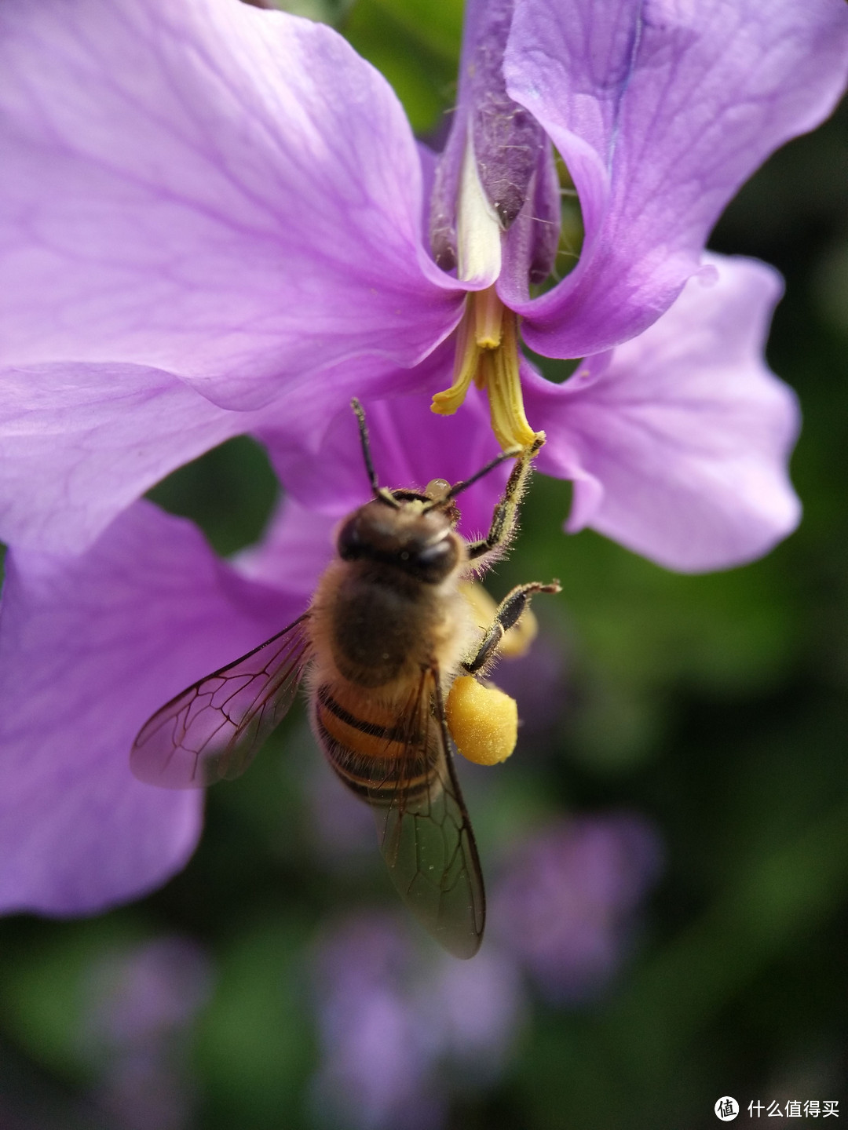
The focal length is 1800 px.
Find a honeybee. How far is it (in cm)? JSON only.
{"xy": [370, 690], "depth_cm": 5.5}
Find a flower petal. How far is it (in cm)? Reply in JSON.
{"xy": [682, 429], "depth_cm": 5.8}
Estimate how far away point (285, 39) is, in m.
0.044
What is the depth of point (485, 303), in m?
0.050
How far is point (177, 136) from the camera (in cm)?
4.4
